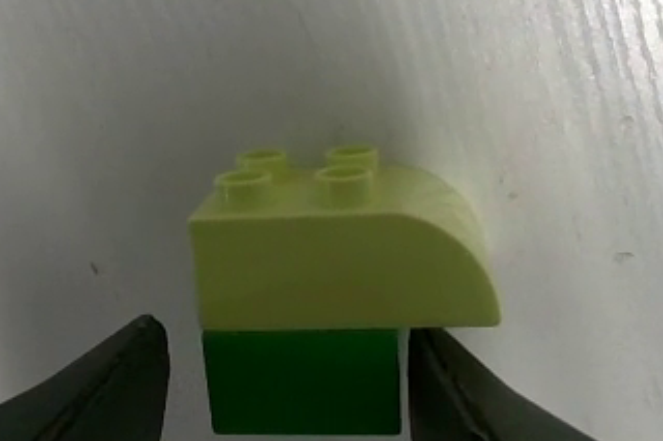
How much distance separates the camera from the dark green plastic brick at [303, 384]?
Around 13.2 cm.
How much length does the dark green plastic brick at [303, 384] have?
3.1 cm.
